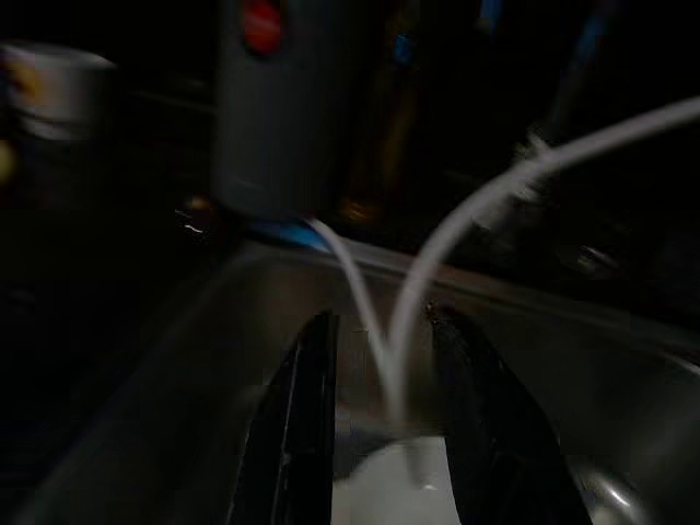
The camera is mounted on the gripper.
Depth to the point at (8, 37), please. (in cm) Roughly 44.7 cm.
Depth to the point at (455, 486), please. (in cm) Roughly 7.8 cm.
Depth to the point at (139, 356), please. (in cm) Roughly 24.1 cm.
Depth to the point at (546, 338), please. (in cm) Roughly 39.3 cm.
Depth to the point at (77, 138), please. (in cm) Roughly 44.3 cm.
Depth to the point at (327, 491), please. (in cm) Roughly 6.4 cm.
